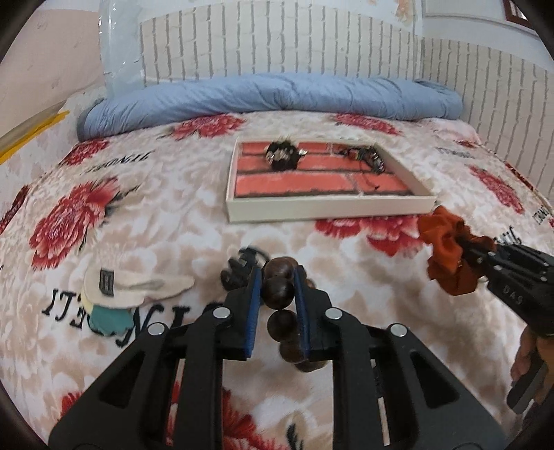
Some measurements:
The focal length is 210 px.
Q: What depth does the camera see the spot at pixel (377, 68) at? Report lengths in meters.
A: 1.016
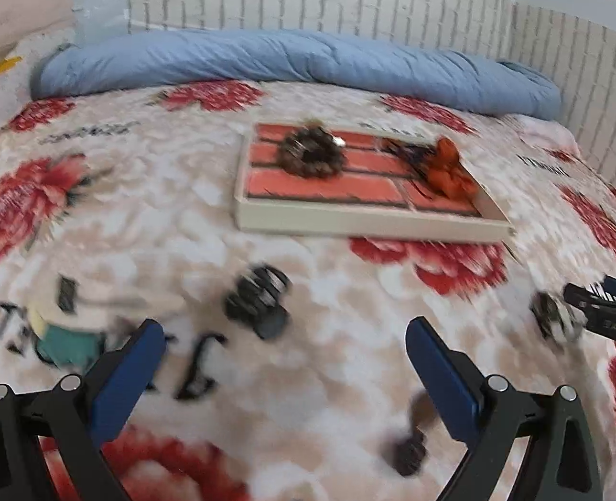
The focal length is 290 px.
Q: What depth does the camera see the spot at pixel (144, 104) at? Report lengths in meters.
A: 0.555
